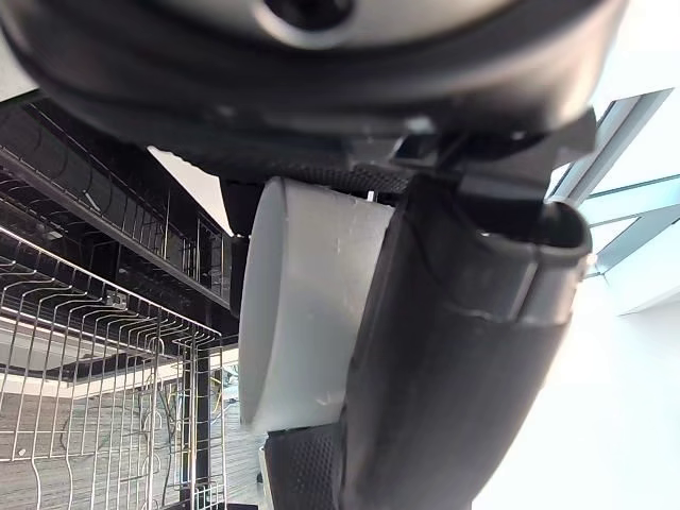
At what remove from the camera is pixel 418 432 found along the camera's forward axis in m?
0.06

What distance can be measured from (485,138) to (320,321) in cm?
5.6

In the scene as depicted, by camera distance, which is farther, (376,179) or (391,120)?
(376,179)

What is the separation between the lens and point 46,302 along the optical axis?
0.40 m

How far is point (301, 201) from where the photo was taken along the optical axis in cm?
8.7

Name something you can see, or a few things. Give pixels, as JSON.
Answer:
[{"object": "mug", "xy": [299, 308]}]

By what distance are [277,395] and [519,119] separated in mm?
81

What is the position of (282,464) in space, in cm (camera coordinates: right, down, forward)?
(-1.9, 5.4, 8.7)

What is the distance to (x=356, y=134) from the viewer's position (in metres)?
0.05

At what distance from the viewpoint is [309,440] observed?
3.41 inches

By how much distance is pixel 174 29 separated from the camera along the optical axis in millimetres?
39

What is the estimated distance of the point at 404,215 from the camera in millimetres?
57

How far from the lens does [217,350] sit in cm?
73.2

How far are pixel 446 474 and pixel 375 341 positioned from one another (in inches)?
1.22

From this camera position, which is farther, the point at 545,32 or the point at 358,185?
the point at 358,185

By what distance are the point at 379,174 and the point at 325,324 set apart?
0.04m

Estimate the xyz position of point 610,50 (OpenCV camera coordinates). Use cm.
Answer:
(3.8, -3.2, 4.7)
